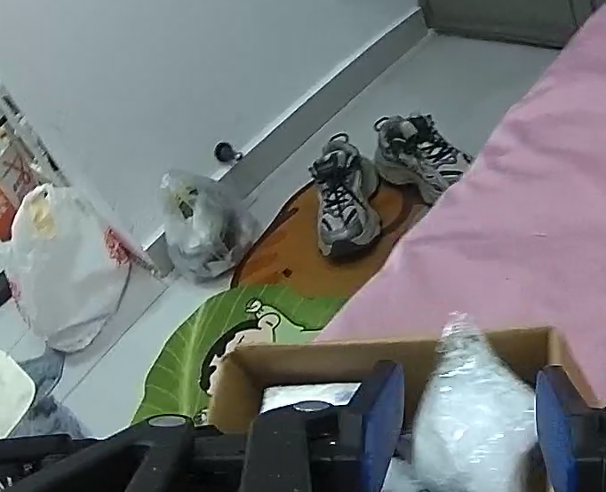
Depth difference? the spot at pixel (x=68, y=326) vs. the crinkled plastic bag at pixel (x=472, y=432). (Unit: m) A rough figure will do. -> 1.1 meters.
